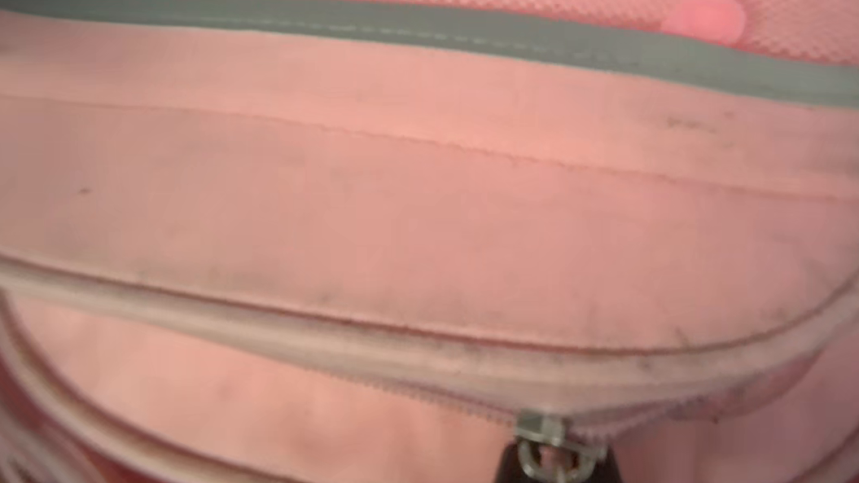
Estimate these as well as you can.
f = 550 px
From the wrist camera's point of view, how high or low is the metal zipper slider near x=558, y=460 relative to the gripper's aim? 1.2 cm up
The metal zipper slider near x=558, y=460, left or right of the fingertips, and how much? 0.7 cm right
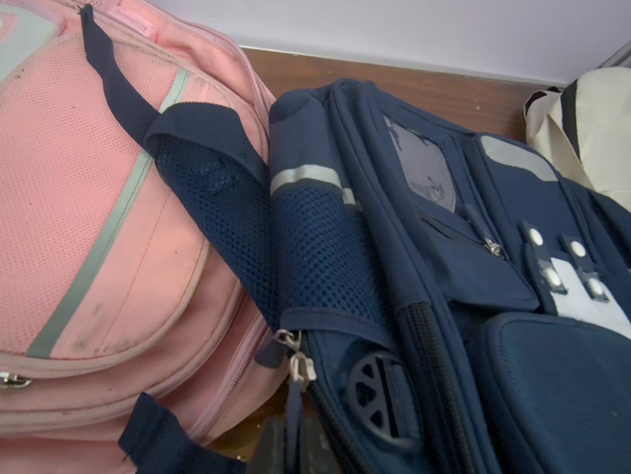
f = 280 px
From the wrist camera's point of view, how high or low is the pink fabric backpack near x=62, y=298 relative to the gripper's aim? 0.5 cm up
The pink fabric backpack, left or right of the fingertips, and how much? 10.6 cm left
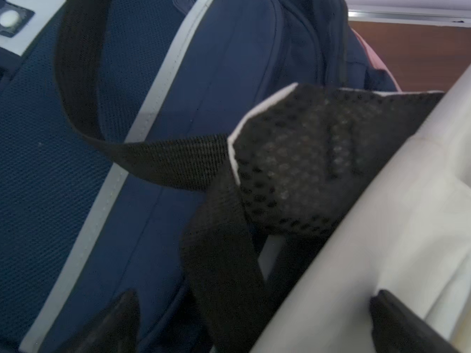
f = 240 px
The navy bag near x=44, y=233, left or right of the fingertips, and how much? 10.4 cm left
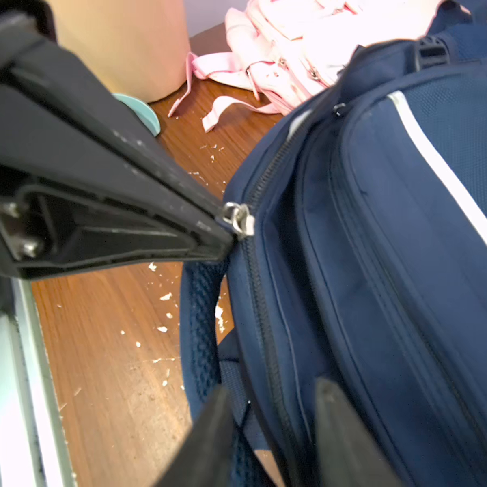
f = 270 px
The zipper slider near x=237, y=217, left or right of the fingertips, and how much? 0.6 cm left
